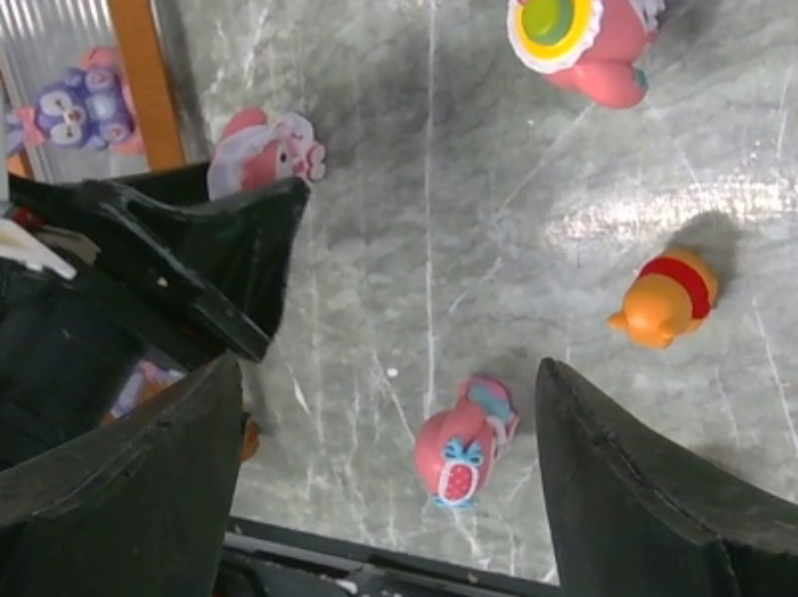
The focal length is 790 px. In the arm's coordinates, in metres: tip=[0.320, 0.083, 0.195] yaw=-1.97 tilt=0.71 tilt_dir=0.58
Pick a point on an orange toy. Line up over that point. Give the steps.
Orange toy: pixel (671, 295)
Going straight down, the gripper lands at: (703, 128)
Gap right in the picture ≈ 0.008 m (as if seen from straight overhead; perspective puts the point's pixel left of the landing spot)
Gap up in the picture ≈ -0.051 m
Picture right, in the arm's axes = (cos(yaw), sin(yaw)) = (cos(-1.97), sin(-1.97)) = (-0.389, -0.921)
Picture up, in the arm's axes = (-sin(yaw), cos(yaw)) = (0.921, -0.389)
Move = gap right × picture right + gap up × picture up = 0.008 × (-0.389, -0.921) + (-0.051) × (0.921, -0.389) = (-0.050, 0.012) m
New position = tip + move = (0.320, 0.083) + (-0.050, 0.012) = (0.270, 0.095) m
Distance to move = √((-0.050)² + 0.012²) = 0.051 m
Lined up before the move (within 0.02 m)? 0.051 ≥ 0.02, so no
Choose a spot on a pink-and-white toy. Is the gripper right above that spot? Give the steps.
Pink-and-white toy: pixel (261, 150)
Going straight down, the gripper lands at: (703, 128)
Gap right in the picture ≈ -0.178 m
Gap up in the picture ≈ -0.031 m
Picture right, in the arm's axes = (cos(yaw), sin(yaw)) = (cos(-1.97), sin(-1.97)) = (-0.389, -0.921)
Picture up, in the arm's axes = (-sin(yaw), cos(yaw)) = (0.921, -0.389)
Move = gap right × picture right + gap up × picture up = -0.178 × (-0.389, -0.921) + (-0.031) × (0.921, -0.389) = (0.041, 0.176) m
New position = tip + move = (0.320, 0.083) + (0.041, 0.176) = (0.361, 0.259) m
Distance to move = √(0.041² + 0.176²) = 0.181 m
Lined up (within 0.02 m)? 0.181 ≥ 0.02, so no
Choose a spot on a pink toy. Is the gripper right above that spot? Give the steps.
Pink toy: pixel (584, 10)
Going straight down, the gripper lands at: (703, 128)
Gap right in the picture ≈ -0.025 m
Gap up in the picture ≈ 0.046 m
Picture right, in the arm's axes = (cos(yaw), sin(yaw)) = (cos(-1.97), sin(-1.97)) = (-0.389, -0.921)
Picture up, in the arm's axes = (-sin(yaw), cos(yaw)) = (0.921, -0.389)
Move = gap right × picture right + gap up × picture up = -0.025 × (-0.389, -0.921) + 0.046 × (0.921, -0.389) = (0.052, 0.005) m
New position = tip + move = (0.320, 0.083) + (0.052, 0.005) = (0.372, 0.088) m
Distance to move = √(0.052² + 0.005²) = 0.052 m
Lined up (within 0.02 m)? 0.052 ≥ 0.02, so no
